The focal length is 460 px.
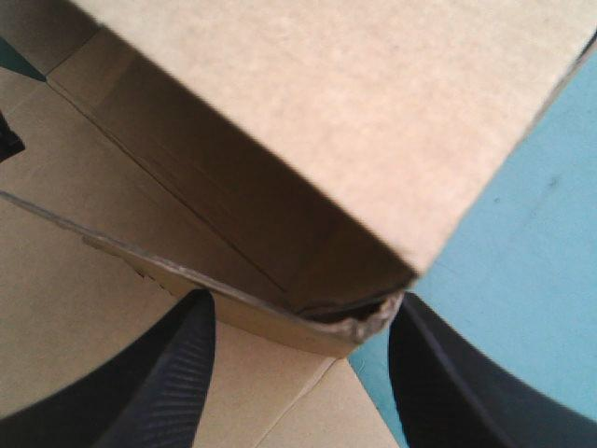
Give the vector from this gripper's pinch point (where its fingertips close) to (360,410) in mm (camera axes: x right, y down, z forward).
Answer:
(32, 79, 125)

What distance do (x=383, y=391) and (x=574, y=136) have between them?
19.9cm

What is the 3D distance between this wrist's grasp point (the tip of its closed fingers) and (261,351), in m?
0.147

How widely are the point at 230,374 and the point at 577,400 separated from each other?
186mm

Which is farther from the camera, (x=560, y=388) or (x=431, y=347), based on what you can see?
(x=560, y=388)

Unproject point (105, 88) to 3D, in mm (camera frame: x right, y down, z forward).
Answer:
(-130, -78, 316)

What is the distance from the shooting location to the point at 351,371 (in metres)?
0.254

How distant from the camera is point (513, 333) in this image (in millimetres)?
259

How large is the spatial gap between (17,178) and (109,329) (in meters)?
0.118

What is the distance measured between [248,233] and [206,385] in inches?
6.34

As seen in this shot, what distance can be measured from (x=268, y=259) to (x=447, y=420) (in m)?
0.190

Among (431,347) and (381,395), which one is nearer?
(431,347)

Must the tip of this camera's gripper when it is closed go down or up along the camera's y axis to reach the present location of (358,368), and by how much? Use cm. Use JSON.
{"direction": "down", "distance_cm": 5.9}

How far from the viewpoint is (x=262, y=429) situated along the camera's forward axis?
0.808 feet

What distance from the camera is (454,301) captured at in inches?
10.46

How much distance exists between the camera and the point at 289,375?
0.834ft

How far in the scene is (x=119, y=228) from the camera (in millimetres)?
283

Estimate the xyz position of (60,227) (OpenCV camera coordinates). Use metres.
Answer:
(-0.145, 0.015, 0.284)

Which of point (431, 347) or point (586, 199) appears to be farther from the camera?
point (586, 199)

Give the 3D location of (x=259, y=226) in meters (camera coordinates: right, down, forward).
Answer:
(-0.022, 0.014, 0.274)

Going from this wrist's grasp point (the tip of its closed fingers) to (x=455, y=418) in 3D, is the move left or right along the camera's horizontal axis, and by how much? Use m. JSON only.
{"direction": "right", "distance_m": 0.025}

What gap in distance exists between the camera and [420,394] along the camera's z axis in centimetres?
9.6

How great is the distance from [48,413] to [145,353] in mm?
21

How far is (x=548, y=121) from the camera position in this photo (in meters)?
0.301

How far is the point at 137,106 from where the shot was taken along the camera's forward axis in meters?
0.309
